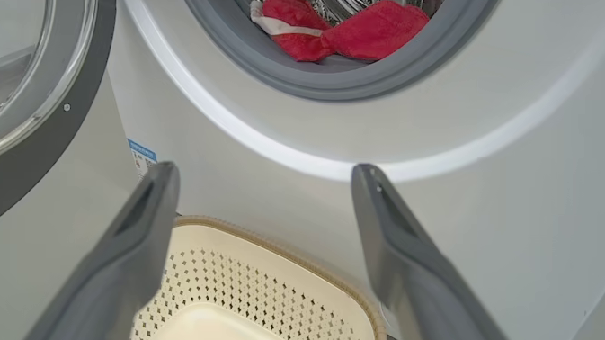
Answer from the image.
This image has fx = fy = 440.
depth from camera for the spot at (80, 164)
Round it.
30in
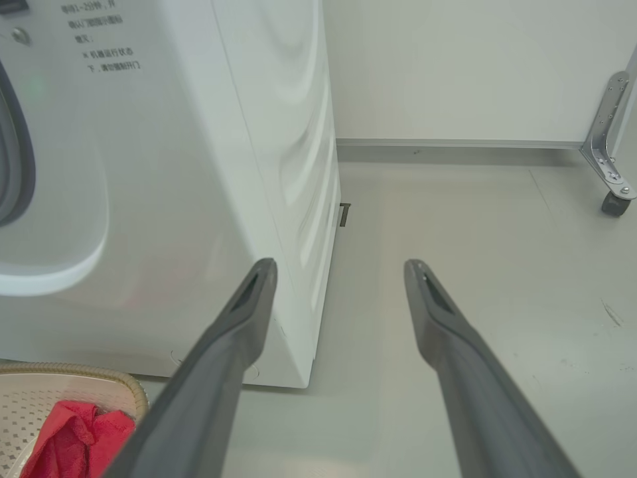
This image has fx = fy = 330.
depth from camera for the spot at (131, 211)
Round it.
9in
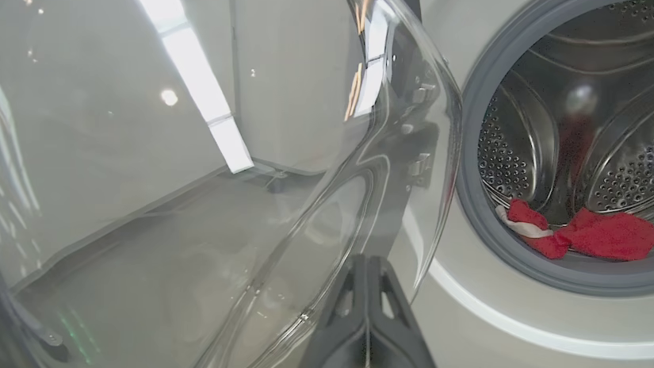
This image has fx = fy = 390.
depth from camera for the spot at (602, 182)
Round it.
23in
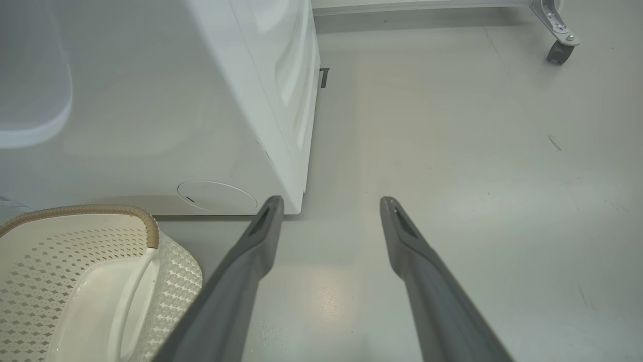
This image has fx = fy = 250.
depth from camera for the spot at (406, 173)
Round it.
17in
